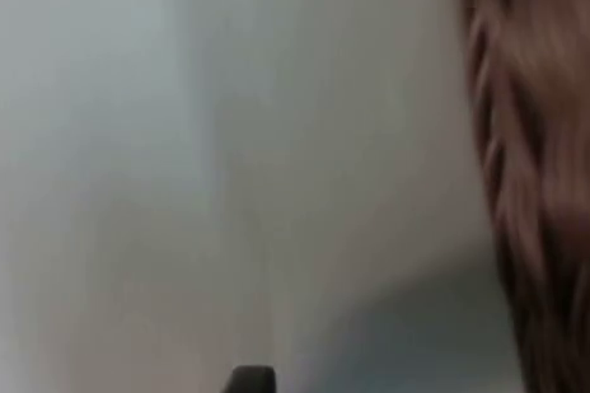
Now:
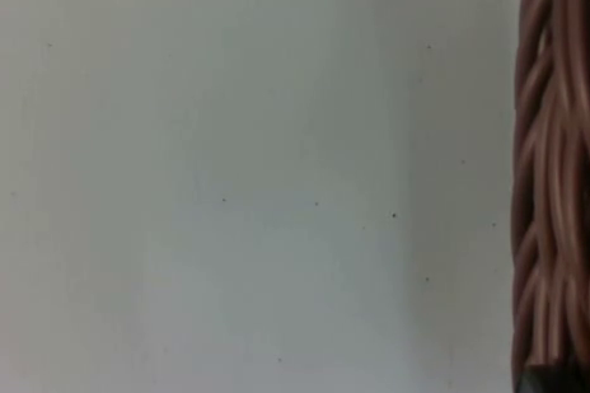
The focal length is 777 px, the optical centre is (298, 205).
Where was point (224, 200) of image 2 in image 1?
out of view
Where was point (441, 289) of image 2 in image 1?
out of view
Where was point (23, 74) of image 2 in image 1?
out of view
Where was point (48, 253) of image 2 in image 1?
out of view
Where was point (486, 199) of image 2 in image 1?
out of view
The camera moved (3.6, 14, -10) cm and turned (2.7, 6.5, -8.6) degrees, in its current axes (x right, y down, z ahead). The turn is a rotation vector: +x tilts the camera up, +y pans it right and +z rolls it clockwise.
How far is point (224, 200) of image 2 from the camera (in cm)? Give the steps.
In image 1: out of view, so can't triangulate
Estimated depth ≈ 24.7 cm
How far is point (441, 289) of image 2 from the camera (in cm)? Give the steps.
In image 1: out of view, so can't triangulate
Estimated depth ≈ 28.3 cm
